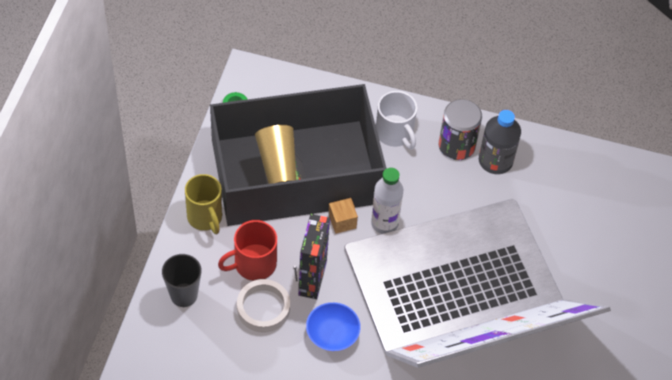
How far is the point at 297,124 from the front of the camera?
110.56 inches

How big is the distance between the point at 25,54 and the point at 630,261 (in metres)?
2.02

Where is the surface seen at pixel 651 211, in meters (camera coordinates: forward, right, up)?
(2.759, 0.607, -0.042)

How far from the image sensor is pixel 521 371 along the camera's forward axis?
256.4cm

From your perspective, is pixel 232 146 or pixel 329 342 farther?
pixel 232 146

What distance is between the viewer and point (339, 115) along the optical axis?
9.215 ft

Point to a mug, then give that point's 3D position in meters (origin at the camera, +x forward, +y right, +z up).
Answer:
[204,203], at (2.722, -0.251, -0.025)

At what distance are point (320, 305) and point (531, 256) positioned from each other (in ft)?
1.35

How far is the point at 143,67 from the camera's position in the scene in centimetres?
402.6

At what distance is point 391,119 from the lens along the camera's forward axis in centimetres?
284.6

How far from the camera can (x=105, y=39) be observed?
301.8 centimetres

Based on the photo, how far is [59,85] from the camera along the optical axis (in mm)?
2791

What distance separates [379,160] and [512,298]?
0.36m

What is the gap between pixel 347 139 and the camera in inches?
110.86

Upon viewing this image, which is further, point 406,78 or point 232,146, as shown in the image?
point 406,78

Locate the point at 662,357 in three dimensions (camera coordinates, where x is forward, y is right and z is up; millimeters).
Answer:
(2592, 592, -303)

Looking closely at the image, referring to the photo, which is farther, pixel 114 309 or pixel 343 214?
pixel 114 309

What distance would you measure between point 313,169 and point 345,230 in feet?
0.49
